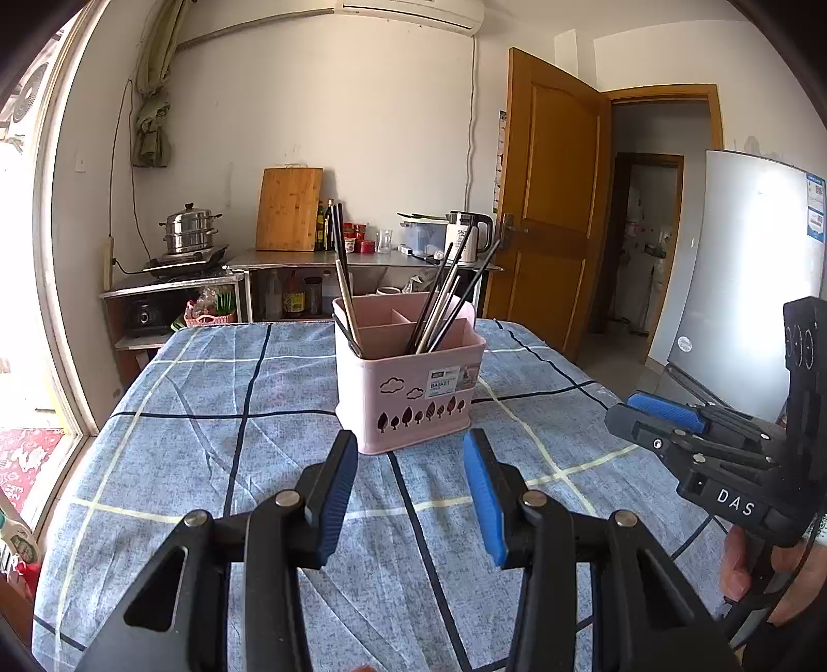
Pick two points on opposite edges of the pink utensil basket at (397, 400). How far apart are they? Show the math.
Actual size ≈ 17.3 cm
Edge pixels: (410, 293), (411, 444)
Size in the image = √((411 − 410)² + (444 − 293)²) = 151 px
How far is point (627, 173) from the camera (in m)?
2.31
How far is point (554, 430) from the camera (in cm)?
36.3
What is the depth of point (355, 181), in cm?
145.6
